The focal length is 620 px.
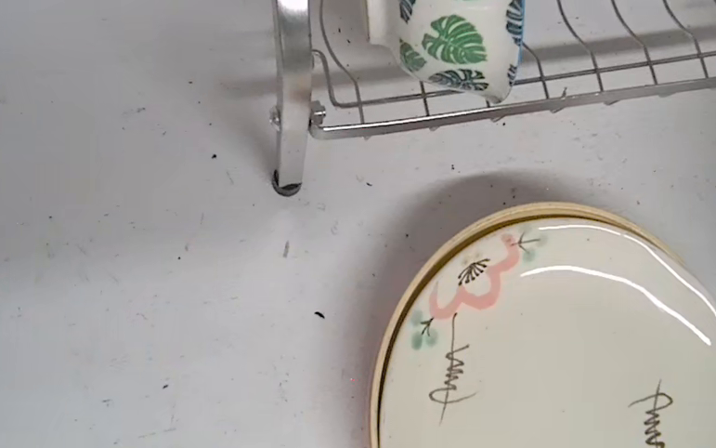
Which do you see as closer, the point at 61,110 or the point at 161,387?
the point at 161,387

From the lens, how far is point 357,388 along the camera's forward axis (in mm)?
329

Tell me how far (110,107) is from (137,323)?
0.11 meters

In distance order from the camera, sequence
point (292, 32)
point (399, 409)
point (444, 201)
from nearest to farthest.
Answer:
point (292, 32) → point (399, 409) → point (444, 201)

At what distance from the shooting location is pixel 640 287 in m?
0.33

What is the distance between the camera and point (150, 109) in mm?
341

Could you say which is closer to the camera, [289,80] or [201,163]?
[289,80]

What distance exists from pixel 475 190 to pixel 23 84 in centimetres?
25.3

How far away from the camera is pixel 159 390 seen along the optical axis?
0.31m

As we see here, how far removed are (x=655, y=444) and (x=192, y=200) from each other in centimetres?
26.8

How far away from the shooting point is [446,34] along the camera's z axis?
0.813 ft

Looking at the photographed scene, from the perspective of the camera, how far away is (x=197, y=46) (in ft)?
1.16

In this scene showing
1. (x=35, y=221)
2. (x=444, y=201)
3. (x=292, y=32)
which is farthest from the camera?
(x=444, y=201)

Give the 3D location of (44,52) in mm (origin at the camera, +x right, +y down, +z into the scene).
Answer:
(-169, -86, 337)

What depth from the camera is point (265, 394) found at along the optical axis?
1.047 feet

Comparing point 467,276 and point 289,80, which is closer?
point 289,80

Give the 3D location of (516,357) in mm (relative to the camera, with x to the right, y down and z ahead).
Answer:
(82, 64, 322)

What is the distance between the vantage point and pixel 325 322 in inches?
13.12

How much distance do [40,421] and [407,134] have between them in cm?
23.6

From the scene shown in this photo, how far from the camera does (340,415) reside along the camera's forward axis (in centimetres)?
32.4

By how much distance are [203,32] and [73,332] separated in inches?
6.56

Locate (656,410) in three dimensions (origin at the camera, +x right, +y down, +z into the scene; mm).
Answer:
(155, 91, 325)

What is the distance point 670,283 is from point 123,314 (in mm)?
283
